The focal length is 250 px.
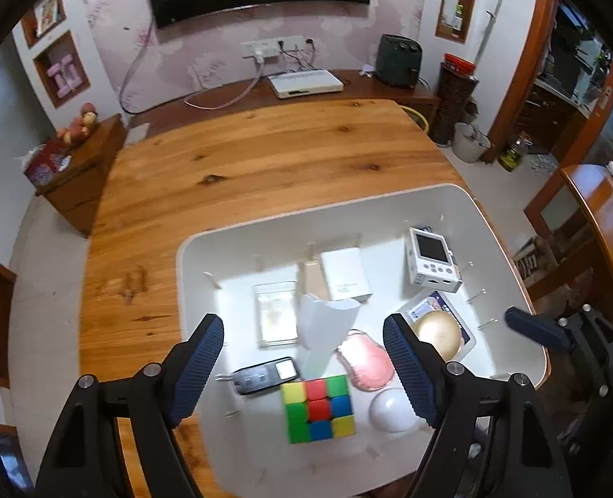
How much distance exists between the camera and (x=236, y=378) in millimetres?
192

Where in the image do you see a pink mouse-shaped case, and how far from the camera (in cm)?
(364, 360), 22.1 cm

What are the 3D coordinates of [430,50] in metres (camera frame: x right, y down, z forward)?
(0.757, -1.203, 1.048)

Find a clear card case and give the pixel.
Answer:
[275,313]

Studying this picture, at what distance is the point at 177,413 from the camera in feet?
0.197

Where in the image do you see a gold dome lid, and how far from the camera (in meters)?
(438, 332), 0.199 meters

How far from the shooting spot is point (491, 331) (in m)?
0.224

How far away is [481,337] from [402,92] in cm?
130.2

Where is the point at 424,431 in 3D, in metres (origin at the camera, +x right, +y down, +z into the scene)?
(0.125, 0.189, 0.193)

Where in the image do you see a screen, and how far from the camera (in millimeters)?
(431, 246), 266 millimeters

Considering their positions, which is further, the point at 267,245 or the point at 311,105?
the point at 311,105

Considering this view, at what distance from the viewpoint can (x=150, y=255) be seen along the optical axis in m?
0.294

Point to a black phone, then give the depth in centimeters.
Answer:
(265, 374), 19.8 centimeters

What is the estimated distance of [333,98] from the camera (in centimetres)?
100.4

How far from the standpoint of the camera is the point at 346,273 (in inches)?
10.07

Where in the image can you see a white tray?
(383, 214)

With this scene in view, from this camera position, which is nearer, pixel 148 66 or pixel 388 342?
pixel 388 342

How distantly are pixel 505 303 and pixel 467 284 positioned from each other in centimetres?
6.5

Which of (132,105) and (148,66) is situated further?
(132,105)

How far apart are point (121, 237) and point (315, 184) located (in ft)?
0.992

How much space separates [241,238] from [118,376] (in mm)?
231

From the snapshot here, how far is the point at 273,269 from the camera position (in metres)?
0.280

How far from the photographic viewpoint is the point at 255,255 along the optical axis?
0.834ft
